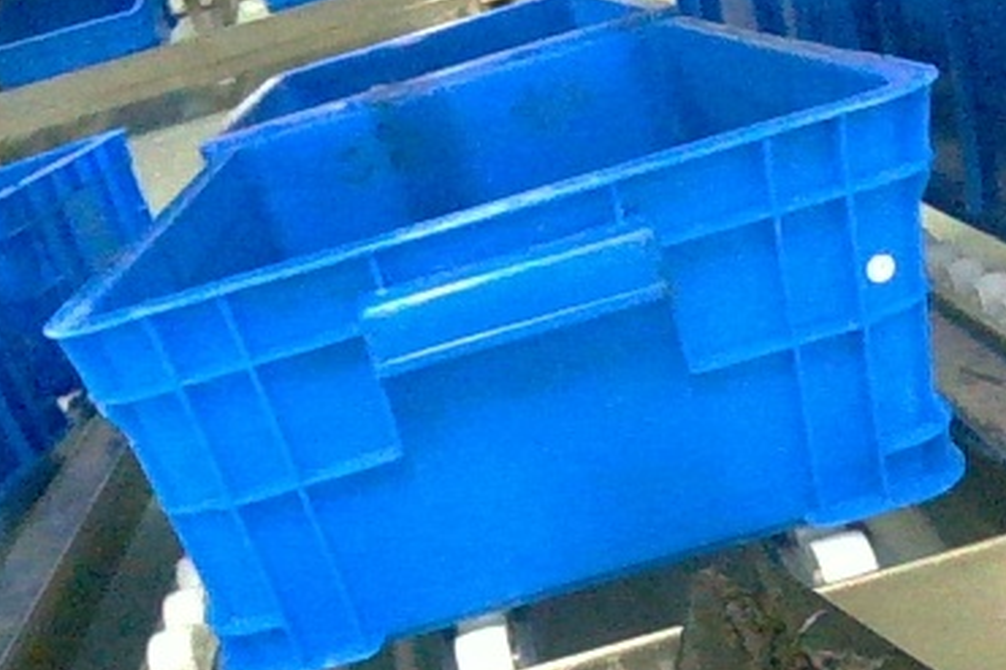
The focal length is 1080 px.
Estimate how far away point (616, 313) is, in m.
0.377
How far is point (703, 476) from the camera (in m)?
0.425
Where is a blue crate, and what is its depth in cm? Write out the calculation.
Pixel: (573, 332)
Edge pixels: (134, 441), (917, 218)
Span in pixels = sqrt((917 - 134)^2 + (441 - 218)^2) = 814 px
Real span ≈ 29.1 cm
Depth = focal length * real span / span in pixels = 1080 * 29.1 / 814 = 38.6 cm
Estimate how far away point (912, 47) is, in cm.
71.3
